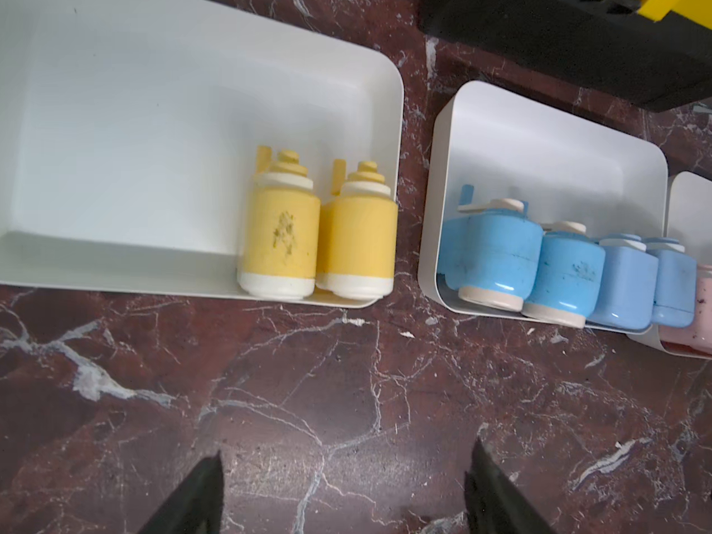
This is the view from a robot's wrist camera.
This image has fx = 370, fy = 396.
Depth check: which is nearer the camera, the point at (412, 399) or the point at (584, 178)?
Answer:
The point at (412, 399) is nearer.
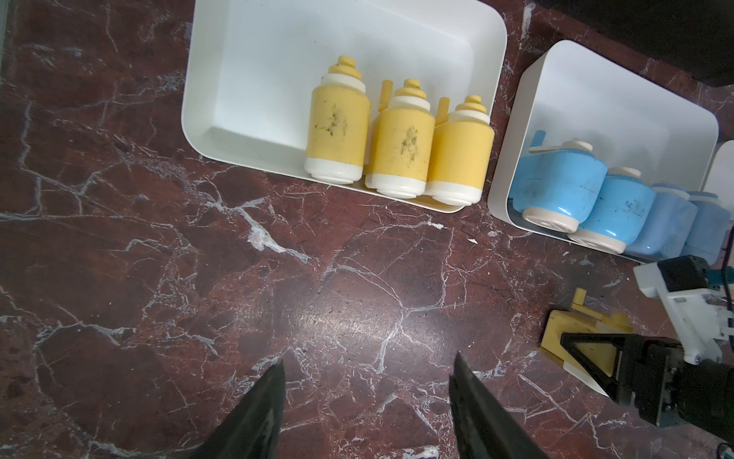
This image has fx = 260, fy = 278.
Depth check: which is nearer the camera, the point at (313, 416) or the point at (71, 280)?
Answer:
The point at (71, 280) is nearer.
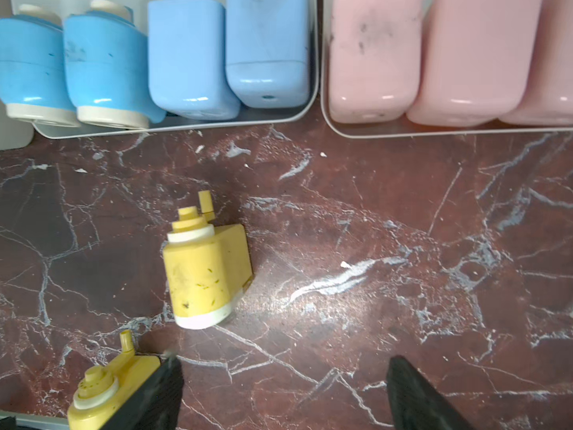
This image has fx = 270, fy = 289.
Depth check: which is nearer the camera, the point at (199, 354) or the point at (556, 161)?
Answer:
The point at (556, 161) is nearer.
